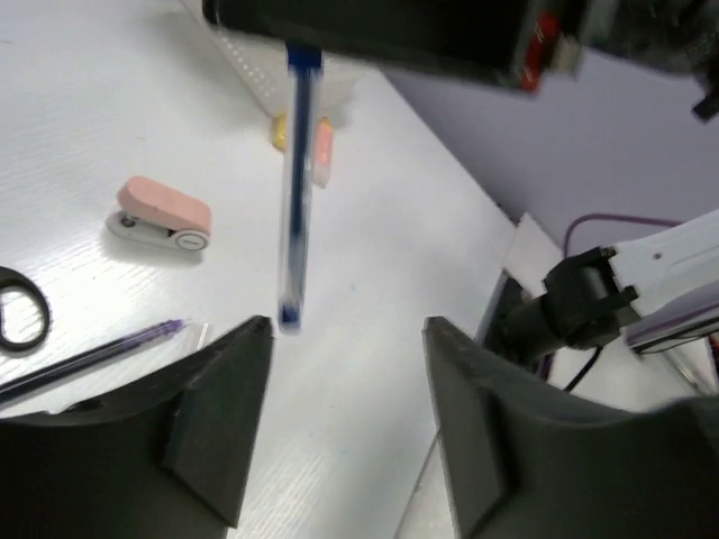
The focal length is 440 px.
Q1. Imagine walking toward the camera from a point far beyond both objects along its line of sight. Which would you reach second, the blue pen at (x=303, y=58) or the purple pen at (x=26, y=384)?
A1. The blue pen.

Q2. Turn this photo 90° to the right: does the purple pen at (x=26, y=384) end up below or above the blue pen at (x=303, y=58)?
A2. Above.

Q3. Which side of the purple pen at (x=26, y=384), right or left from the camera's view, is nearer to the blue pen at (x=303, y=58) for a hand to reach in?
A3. Right.

